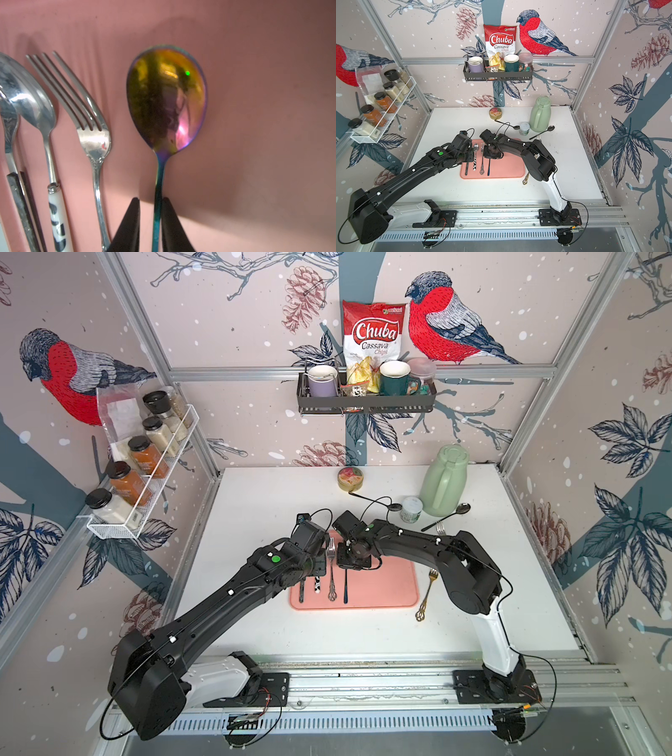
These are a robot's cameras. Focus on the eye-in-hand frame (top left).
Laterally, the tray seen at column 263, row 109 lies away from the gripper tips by 2.1 inches right.
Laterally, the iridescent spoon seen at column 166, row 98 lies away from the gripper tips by 0.3 inches right.
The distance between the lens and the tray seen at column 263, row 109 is 2.7 inches.
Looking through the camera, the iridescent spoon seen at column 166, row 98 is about 2.8 inches away.
